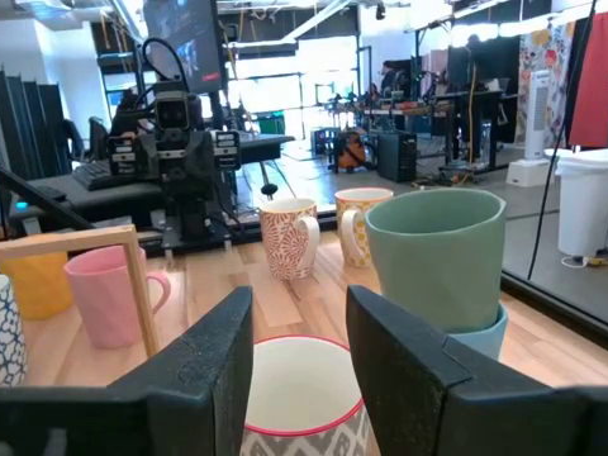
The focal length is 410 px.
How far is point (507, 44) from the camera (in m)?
4.182
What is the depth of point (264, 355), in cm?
24.5
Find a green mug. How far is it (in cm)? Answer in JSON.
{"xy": [438, 215], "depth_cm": 30.8}
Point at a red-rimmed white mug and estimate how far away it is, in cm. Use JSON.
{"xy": [307, 412], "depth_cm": 20.1}
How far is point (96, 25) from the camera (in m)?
4.592
